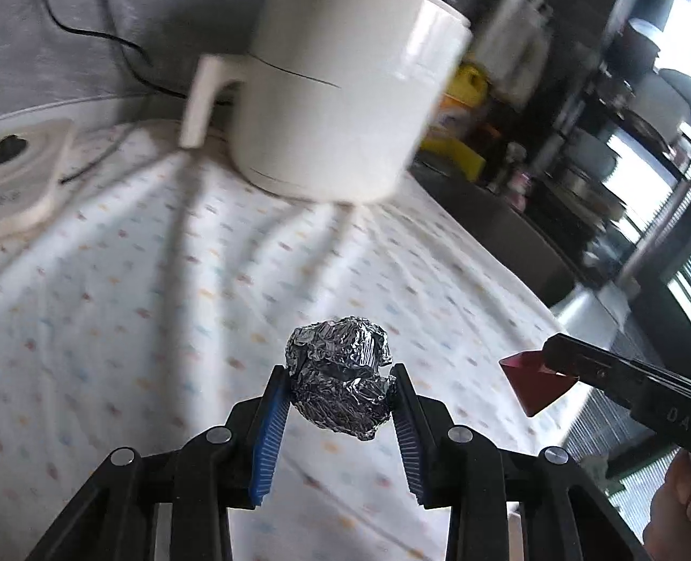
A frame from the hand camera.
1. How do point (414, 100) and point (106, 306) compare, which is closer to the camera?
Point (106, 306).
2. Distance from camera to point (89, 96): does it exceed 0.63 m?
No.
3. Depth-wise, which is further back, point (418, 249) or point (232, 458)?
Point (418, 249).
4. Find the distance between point (357, 64) and the camera.
0.25 m.
5. How much distance separates the camera from point (335, 264)?
0.30 m.
6. How far apart, point to point, are point (414, 100) and point (232, 458)?
0.34 m.
